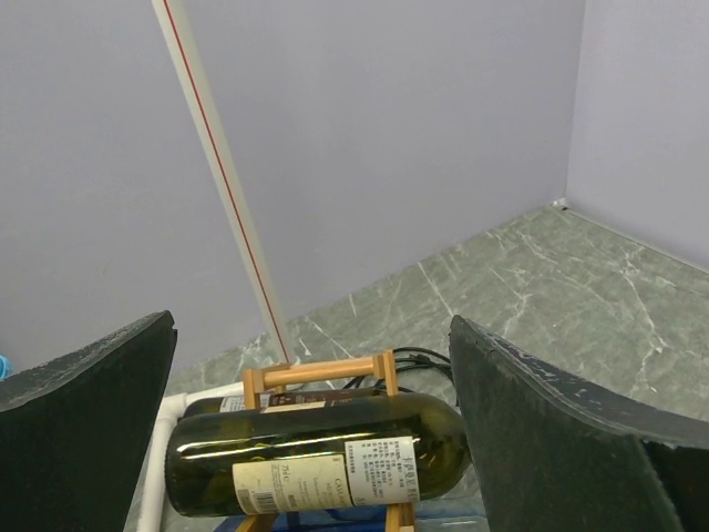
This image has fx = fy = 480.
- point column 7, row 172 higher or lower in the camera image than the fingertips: higher
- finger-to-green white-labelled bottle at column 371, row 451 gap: 20.0cm
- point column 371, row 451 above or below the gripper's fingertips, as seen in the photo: below
